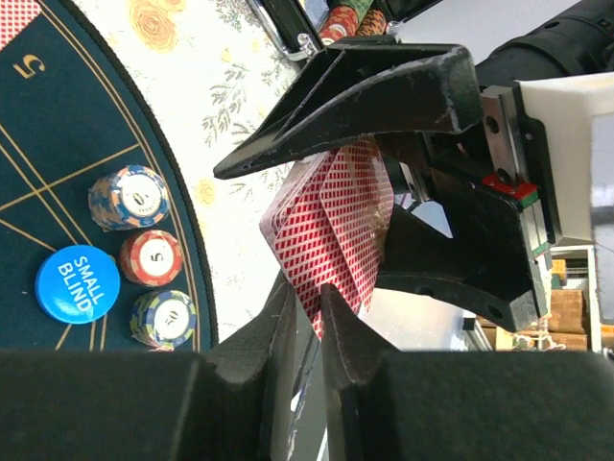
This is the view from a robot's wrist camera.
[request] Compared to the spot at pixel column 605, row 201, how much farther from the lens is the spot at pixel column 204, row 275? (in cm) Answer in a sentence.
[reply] The gap is 26.5 centimeters.
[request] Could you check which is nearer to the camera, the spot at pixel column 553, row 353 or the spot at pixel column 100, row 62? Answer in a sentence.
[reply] That would be the spot at pixel column 553, row 353.
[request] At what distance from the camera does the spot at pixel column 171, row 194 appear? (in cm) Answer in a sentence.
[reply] I'd say 32.9 centimeters.
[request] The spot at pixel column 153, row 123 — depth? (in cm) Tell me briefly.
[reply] 32.3 centimeters or so.
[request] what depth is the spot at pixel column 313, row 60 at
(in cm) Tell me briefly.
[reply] Roughly 18.7 centimeters.
